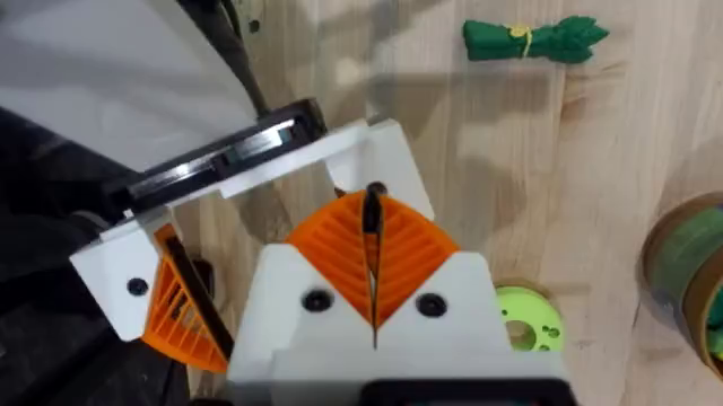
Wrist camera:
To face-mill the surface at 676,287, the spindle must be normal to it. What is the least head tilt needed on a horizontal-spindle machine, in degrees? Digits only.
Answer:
8
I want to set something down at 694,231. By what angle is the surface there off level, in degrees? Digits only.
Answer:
85
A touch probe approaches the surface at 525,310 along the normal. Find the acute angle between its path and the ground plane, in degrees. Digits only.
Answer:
84
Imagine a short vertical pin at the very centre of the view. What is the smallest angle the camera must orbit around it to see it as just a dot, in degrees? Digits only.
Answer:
17
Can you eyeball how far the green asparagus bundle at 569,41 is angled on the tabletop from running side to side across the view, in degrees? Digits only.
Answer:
0
